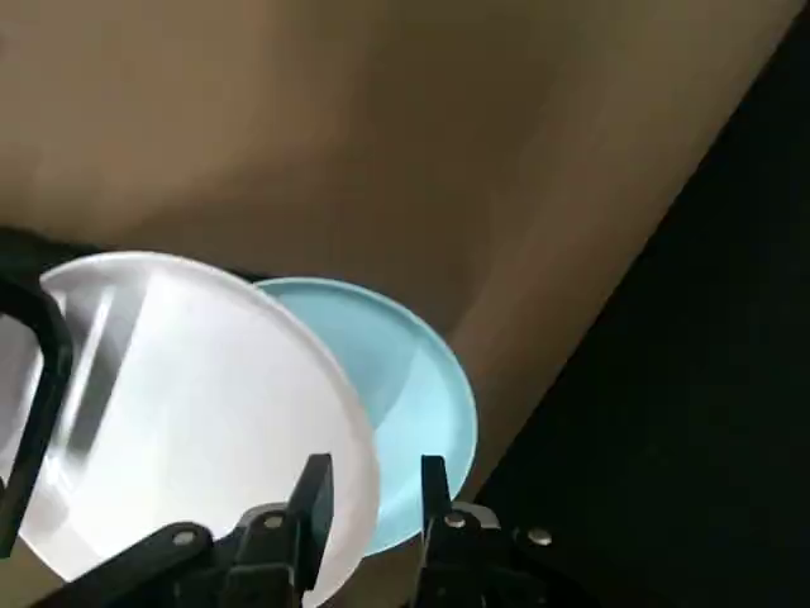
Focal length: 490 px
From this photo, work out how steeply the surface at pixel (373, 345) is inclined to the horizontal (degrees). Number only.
35
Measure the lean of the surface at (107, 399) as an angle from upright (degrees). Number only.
34
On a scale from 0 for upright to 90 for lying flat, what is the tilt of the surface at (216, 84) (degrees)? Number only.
90
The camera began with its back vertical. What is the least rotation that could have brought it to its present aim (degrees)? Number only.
38
